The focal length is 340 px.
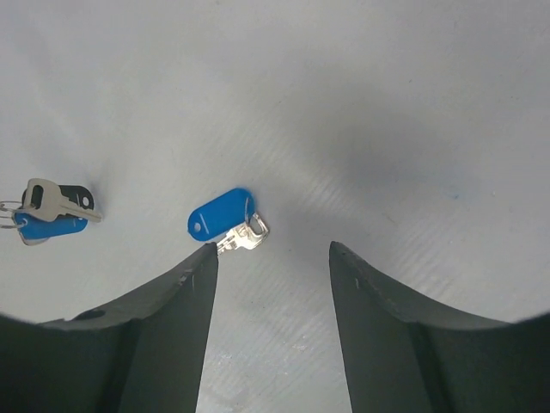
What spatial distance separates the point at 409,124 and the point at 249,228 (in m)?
0.113

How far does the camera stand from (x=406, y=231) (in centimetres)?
19.2

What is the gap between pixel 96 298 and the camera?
0.793 ft

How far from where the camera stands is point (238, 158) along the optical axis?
0.701 feet

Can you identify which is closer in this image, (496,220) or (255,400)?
(496,220)

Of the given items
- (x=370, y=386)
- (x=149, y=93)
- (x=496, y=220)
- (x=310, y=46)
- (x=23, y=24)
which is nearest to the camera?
(x=370, y=386)

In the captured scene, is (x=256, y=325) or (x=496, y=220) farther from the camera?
(x=256, y=325)

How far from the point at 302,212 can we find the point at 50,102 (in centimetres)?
20.5

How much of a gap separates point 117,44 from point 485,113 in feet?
0.782

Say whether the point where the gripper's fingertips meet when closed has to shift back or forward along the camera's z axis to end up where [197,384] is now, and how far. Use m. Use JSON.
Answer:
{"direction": "back", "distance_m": 0.040}

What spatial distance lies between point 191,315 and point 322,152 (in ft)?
0.433

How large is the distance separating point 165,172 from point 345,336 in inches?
6.46

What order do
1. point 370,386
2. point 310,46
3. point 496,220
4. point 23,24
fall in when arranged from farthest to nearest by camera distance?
point 23,24 → point 310,46 → point 496,220 → point 370,386

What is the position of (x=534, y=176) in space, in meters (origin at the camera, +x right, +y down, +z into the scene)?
(0.137, -0.018, 0.176)

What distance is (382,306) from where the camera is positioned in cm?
8.0

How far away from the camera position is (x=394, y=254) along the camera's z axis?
19.3 centimetres

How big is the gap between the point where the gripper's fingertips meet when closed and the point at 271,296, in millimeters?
72

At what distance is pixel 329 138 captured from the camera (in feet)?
0.656

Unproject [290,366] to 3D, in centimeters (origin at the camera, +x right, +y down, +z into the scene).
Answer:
(0.9, 9.7, 21.0)

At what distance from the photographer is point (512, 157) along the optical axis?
17.8 cm

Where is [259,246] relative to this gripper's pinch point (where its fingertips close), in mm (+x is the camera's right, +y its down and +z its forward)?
(-9, 5, 63)

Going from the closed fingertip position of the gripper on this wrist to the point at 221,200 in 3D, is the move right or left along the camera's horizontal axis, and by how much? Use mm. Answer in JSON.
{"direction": "left", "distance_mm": 33}

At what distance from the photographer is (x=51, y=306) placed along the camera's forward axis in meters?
0.252

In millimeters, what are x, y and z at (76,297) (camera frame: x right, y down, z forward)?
(-148, 64, 246)

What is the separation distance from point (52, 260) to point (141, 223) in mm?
82

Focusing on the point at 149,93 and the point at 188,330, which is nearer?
the point at 188,330

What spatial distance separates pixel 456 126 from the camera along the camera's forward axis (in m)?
0.183
